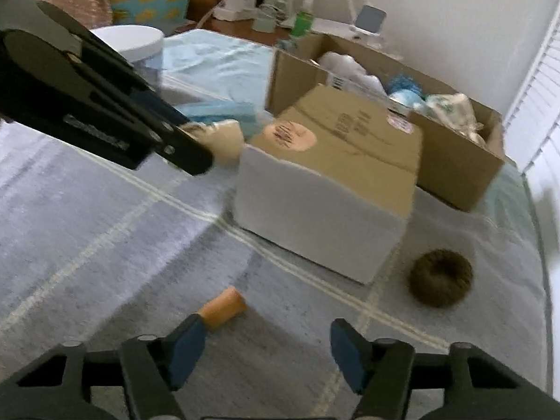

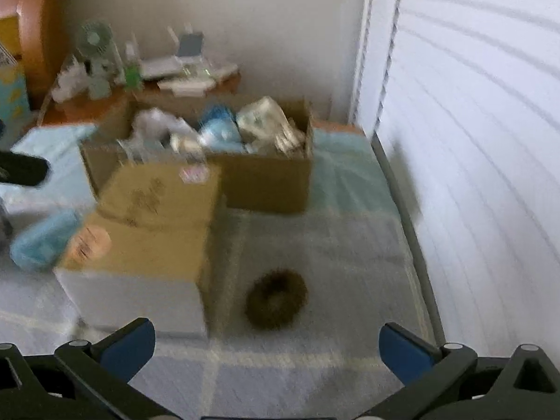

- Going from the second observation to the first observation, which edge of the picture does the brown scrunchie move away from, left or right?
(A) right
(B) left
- B
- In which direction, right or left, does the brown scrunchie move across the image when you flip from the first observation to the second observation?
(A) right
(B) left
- B
